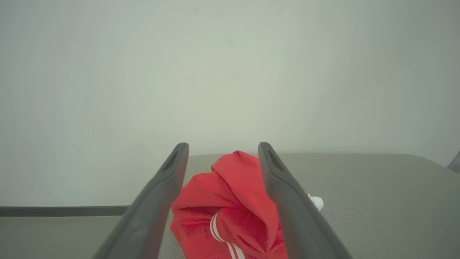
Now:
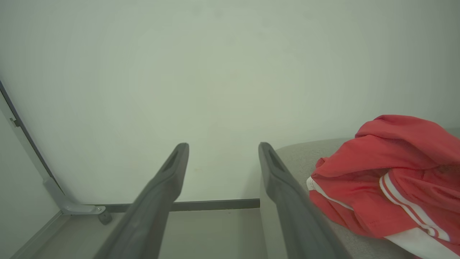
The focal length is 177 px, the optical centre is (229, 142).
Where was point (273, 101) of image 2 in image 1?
[176, 107]
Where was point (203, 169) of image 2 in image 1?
[95, 169]
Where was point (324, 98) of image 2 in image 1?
[226, 112]
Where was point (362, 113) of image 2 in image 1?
[259, 131]
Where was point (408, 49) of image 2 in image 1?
[300, 81]
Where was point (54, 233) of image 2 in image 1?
out of view
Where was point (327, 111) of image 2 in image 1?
[229, 125]
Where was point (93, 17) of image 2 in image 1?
out of view
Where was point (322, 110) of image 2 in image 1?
[224, 124]
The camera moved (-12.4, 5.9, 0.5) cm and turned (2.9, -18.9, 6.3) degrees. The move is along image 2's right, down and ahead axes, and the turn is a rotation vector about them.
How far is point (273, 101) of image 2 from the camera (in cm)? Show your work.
Match in image 1: (176, 107)
Lens distortion: small
With the camera's turn undone = (176, 107) rotated by (-2.9, 18.9, -6.3) degrees = (233, 120)
Disparity in x = 233 − 273 = -40 px
Pixels from centre = 233 − 229 = 4 px
Depth = (focal length × move right − pixels from centre × move ahead) / disparity = (177 × (-12.4) − 4 × 0.5) / (-40) = (-2194.8 − 2) / (-40) = -2196.8 / (-40) = 54.9 cm
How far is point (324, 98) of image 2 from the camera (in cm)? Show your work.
Match in image 1: (226, 112)
Lens distortion: small
With the camera's turn undone = (226, 112) rotated by (-2.9, 18.9, -6.3) degrees = (283, 117)
Disparity in x = 283 − 324 = -41 px
Pixels from centre = 283 − 229 = 54 px
Depth = (focal length × move right − pixels from centre × move ahead) / disparity = (177 × (-12.4) − 54 × 0.5) / (-41) = (-2194.8 − 27) / (-41) = -2221.8 / (-41) = 54.2 cm
